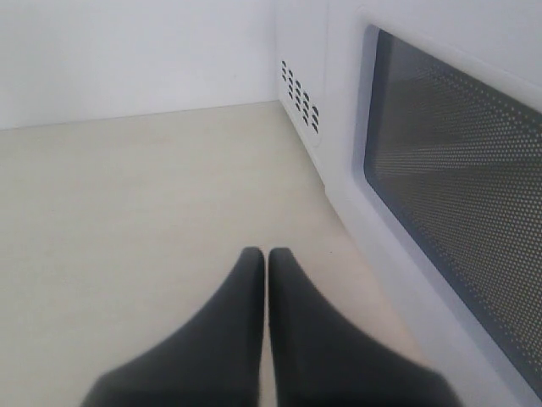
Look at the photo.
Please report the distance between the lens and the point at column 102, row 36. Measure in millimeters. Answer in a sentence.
The distance from the camera to the point at column 102, row 36 is 598 millimeters.
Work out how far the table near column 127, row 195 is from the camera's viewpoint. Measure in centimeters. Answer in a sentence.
Along the camera's viewing axis, the table near column 127, row 195 is 49 centimeters out.
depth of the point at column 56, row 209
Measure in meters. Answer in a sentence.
Looking through the camera, the point at column 56, row 209 is about 0.48 meters away.
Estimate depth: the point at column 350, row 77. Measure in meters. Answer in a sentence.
Looking through the camera, the point at column 350, row 77 is about 0.35 meters away.
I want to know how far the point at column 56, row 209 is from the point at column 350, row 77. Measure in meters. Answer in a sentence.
The straight-line distance between the point at column 56, row 209 and the point at column 350, row 77 is 0.35 meters.
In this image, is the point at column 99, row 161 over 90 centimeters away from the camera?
no
